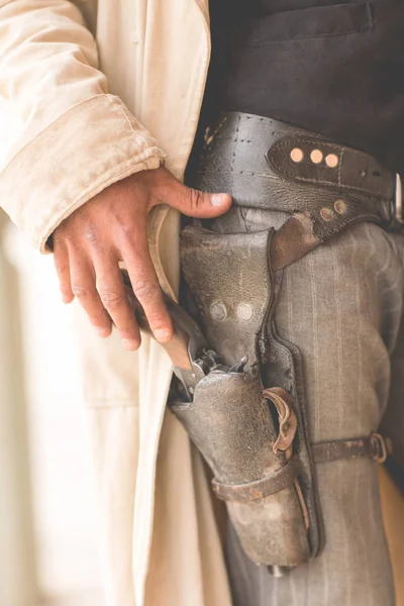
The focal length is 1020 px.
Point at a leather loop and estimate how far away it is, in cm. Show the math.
Pixel: (259, 485)
Endpoints: (218, 497), (298, 473)
Apparent size = sqrt((298 - 218)^2 + (497 - 473)^2) = 84 px
Physical size ≈ 10.0 cm
Distance = focal length * physical size / apparent size = 1020 * 10.0 / 84 = 121.4 cm
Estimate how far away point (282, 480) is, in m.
1.211
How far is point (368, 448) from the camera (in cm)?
126.0
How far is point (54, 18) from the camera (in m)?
1.252
